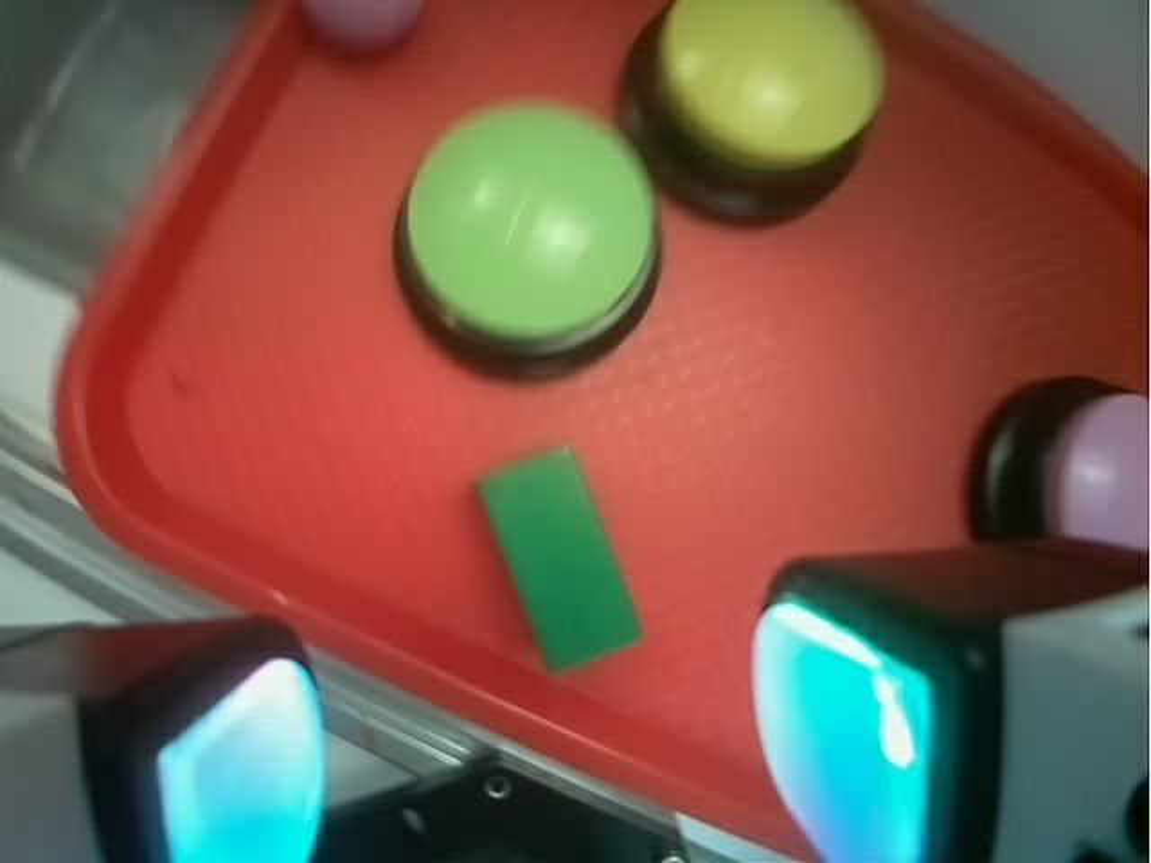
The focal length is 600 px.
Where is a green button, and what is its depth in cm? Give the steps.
Position in the image: (527, 223)
Edges: (527, 103), (527, 371)
Apparent span = 371 - 103 = 268 px
Real span ≈ 7.8 cm
Depth = focal length * real span / apparent span = 600 * 7.8 / 268 = 17.5 cm
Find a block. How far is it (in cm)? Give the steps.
Position in the image: (560, 556)
Edges: (521, 461), (598, 657)
Apparent span = sqrt((598 - 521)^2 + (657 - 461)^2) = 211 px
Real span ≈ 5.8 cm
Depth = focal length * real span / apparent span = 600 * 5.8 / 211 = 16.5 cm
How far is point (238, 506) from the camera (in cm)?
19.1
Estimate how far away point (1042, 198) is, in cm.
21.2
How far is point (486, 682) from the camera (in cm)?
18.4
